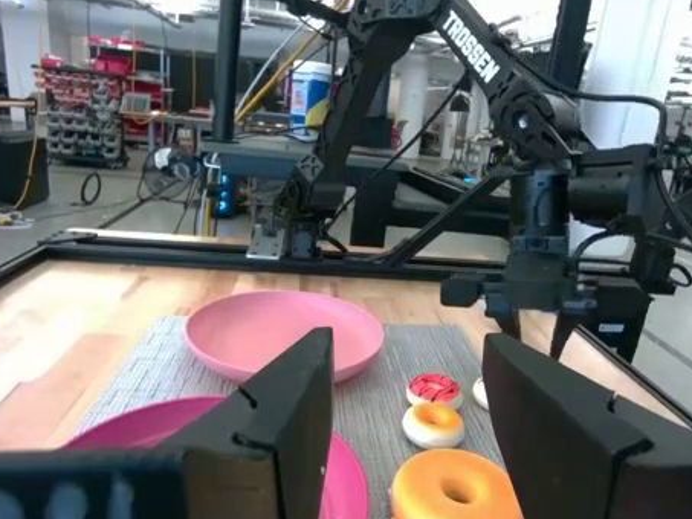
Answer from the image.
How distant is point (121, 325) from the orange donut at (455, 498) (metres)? 0.363
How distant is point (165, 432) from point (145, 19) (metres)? 4.487
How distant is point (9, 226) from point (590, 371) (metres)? 3.514
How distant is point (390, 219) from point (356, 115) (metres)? 0.407
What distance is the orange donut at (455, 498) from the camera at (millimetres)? 300
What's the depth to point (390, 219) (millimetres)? 1042
